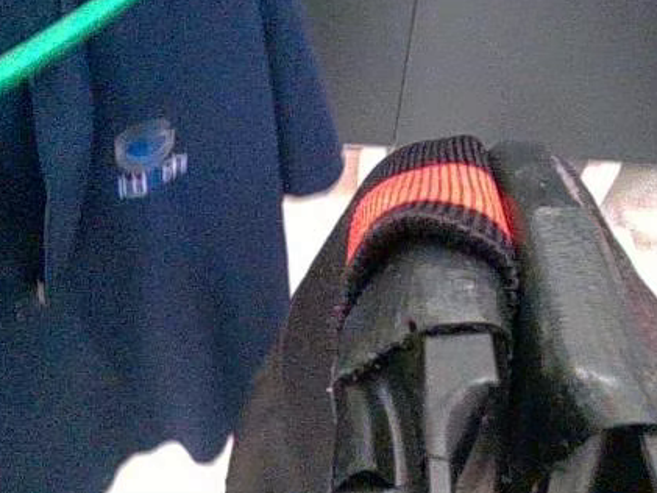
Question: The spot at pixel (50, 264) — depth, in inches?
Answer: 13 inches

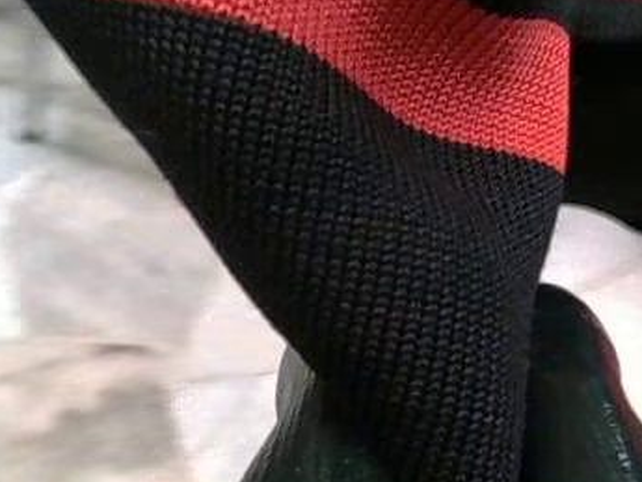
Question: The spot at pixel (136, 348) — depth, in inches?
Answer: 35 inches

